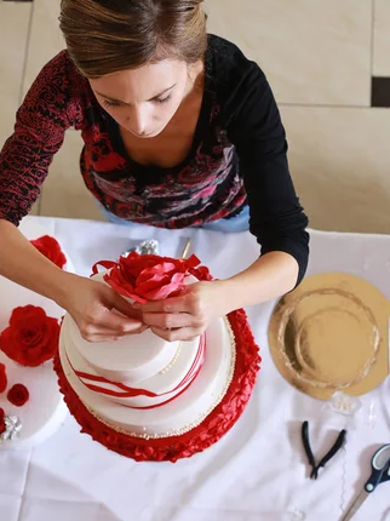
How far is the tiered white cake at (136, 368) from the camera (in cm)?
91.4
